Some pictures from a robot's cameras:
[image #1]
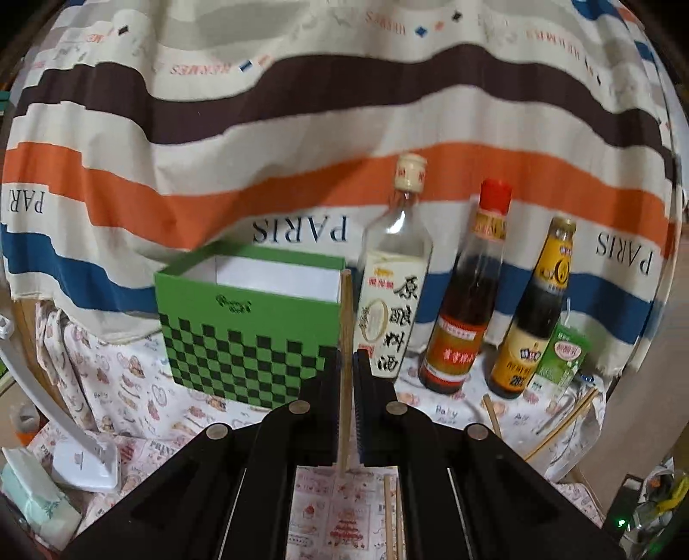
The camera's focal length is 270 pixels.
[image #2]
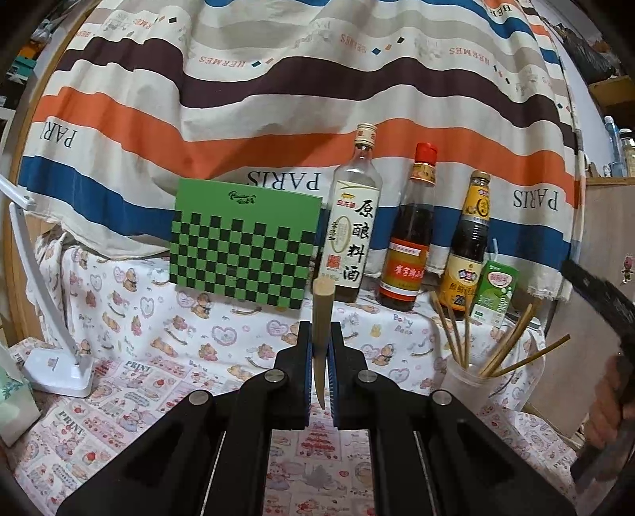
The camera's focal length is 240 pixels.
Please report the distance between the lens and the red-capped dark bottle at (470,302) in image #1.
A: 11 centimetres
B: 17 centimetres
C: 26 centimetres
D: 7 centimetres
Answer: C
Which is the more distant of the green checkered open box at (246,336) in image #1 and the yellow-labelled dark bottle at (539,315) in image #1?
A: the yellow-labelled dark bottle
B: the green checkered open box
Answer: A
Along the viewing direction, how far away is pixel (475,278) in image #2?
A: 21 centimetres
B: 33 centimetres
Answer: B
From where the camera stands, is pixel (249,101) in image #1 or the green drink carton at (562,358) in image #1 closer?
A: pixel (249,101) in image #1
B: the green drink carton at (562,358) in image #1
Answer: A
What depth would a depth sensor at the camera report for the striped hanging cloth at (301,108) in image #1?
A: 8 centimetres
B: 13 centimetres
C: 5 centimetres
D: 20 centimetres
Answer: D
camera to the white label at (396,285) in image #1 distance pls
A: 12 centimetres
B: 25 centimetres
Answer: B
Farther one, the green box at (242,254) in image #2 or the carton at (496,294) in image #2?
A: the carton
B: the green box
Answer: A
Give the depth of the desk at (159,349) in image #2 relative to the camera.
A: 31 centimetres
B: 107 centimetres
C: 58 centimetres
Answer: A
